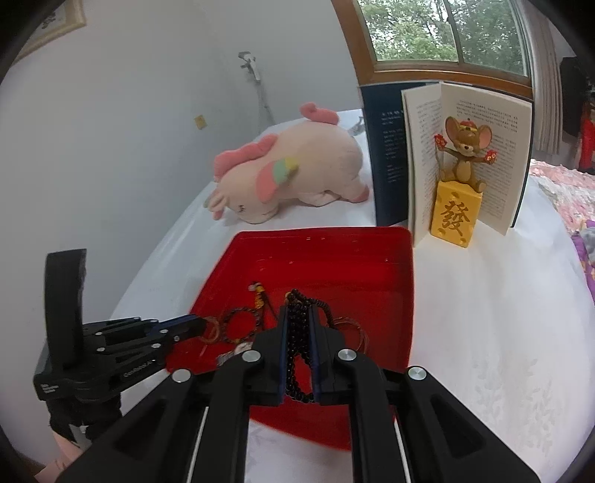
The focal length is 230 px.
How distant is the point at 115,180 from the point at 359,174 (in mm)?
1155

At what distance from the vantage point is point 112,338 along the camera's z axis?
5.96 inches

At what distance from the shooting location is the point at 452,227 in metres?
0.267

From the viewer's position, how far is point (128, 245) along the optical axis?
97.2cm

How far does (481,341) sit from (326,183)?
33.3 cm

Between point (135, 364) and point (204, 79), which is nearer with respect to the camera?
point (135, 364)

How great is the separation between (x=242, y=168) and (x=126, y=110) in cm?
111.8

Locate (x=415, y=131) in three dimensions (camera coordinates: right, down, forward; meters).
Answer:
(0.124, -0.127, 0.190)

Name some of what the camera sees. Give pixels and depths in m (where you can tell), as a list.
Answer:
- mouse figurine (463, 156): 0.209 m
- black bead necklace (298, 334)
- red tray (404, 282)

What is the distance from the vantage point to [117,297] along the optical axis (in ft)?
3.000

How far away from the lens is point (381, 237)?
0.859 feet

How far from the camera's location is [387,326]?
23.7 cm

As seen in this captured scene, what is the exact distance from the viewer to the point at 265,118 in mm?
1601

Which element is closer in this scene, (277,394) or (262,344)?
(277,394)

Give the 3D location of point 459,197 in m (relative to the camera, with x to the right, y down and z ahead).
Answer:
(0.208, -0.072, 0.232)

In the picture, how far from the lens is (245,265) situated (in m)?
0.364

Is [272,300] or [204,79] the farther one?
[204,79]

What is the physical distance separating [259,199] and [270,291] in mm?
150
